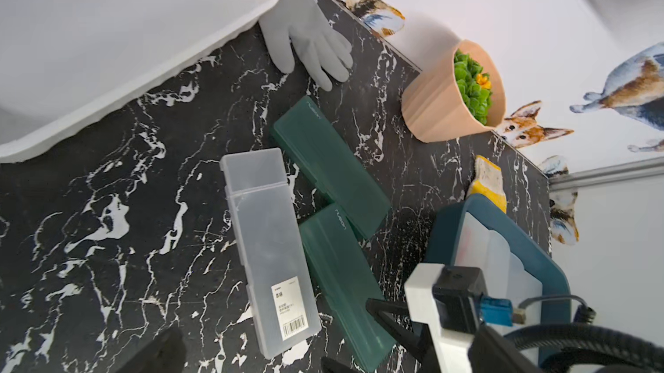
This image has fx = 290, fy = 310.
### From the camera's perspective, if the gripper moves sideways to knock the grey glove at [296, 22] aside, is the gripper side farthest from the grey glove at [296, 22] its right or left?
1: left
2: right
2

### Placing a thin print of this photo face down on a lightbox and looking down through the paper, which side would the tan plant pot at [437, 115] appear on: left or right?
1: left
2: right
1

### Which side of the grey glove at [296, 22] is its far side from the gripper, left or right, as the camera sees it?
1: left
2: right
1

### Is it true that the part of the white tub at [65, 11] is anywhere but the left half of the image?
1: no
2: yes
1

